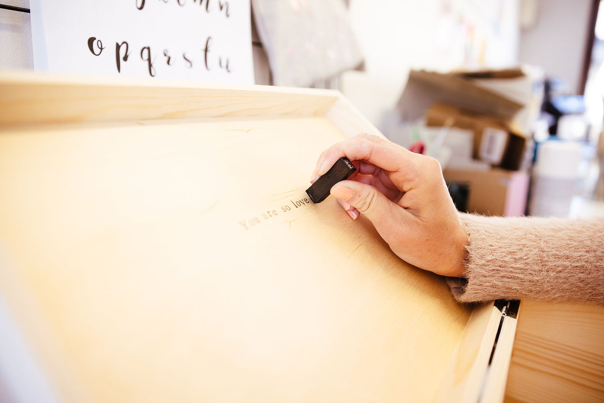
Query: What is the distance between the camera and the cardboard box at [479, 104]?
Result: 0.941 metres
